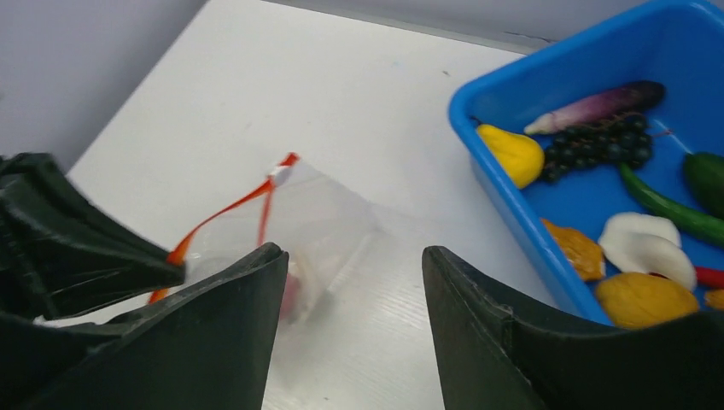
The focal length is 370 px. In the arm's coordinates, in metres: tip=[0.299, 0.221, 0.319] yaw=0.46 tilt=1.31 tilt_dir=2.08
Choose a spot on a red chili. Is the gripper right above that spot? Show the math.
Red chili: pixel (709, 277)
Going straight down, the gripper lands at: (402, 329)
Offset right in the picture ≈ 0.318 m
Offset up in the picture ≈ 0.045 m
Picture right, in the arm's axes = (cos(yaw), sin(yaw)) = (cos(0.46), sin(0.46)) = (0.896, 0.444)
Picture up, in the arm's axes = (-sin(yaw), cos(yaw)) = (-0.444, 0.896)
Move = offset right · picture right + offset up · picture up = 0.318 · (0.896, 0.444) + 0.045 · (-0.444, 0.896) = (0.265, 0.182) m
Target = tip + move = (0.299, 0.221) + (0.265, 0.182) = (0.564, 0.403) m
Distance to move = √(0.265² + 0.182²) = 0.321 m
Lined up (within 0.02 m)? 0.321 ≥ 0.02, so no
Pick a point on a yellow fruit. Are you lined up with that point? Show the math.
Yellow fruit: pixel (516, 151)
Going straight down, the gripper lands at: (402, 329)
Offset right in the picture ≈ 0.143 m
Offset up in the picture ≈ 0.186 m
Picture right, in the arm's axes = (cos(yaw), sin(yaw)) = (cos(0.46), sin(0.46)) = (0.896, 0.444)
Picture up, in the arm's axes = (-sin(yaw), cos(yaw)) = (-0.444, 0.896)
Move = offset right · picture right + offset up · picture up = 0.143 · (0.896, 0.444) + 0.186 · (-0.444, 0.896) = (0.046, 0.230) m
Target = tip + move = (0.299, 0.221) + (0.046, 0.230) = (0.345, 0.451) m
Distance to move = √(0.046² + 0.230²) = 0.235 m
Lined up (within 0.02 m)? 0.235 ≥ 0.02, so no
